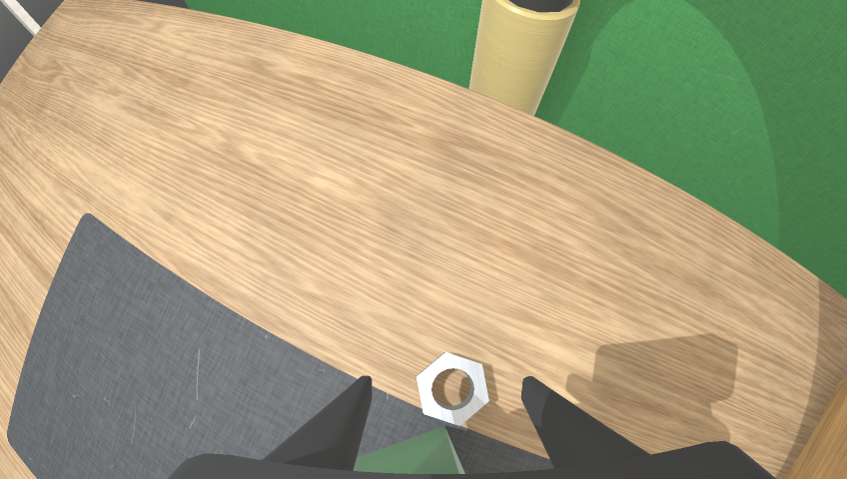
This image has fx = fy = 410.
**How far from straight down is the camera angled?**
approximately 16 degrees

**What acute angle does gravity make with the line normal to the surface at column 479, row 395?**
approximately 1 degree

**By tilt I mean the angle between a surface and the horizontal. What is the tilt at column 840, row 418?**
approximately 90 degrees

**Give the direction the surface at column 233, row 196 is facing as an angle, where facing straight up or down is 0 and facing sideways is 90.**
approximately 0 degrees

